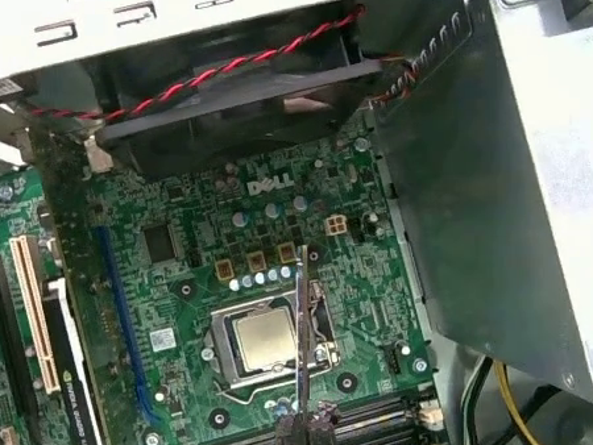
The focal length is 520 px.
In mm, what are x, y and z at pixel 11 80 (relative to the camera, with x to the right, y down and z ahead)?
(-81, -40, 144)

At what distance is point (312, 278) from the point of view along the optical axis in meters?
0.301

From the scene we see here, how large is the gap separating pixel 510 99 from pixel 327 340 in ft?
0.566

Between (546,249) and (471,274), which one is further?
(471,274)

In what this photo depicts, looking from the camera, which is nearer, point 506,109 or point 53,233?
point 506,109

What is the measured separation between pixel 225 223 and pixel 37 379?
133 millimetres

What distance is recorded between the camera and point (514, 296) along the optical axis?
20.2 cm

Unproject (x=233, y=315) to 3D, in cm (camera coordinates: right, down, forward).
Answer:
(-3.5, 5.2, 29.1)

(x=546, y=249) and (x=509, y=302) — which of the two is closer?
(x=546, y=249)

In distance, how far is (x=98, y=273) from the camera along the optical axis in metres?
0.261

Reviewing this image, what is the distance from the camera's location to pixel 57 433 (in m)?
0.282

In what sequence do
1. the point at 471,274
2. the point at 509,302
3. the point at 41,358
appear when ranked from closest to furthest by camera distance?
the point at 509,302, the point at 471,274, the point at 41,358

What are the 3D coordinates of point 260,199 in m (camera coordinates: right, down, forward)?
(-0.021, -0.013, 0.301)

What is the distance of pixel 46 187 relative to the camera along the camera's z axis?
22.2 cm

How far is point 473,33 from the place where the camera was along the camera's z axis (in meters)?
0.183

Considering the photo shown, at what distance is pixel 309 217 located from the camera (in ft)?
0.994

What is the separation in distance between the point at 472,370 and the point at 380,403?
2.42 inches

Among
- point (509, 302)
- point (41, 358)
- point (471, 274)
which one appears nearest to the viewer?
point (509, 302)

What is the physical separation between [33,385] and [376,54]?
247 millimetres

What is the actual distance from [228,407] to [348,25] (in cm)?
21.7

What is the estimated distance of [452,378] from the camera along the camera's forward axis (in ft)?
1.035

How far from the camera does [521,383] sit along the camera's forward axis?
32.0 centimetres
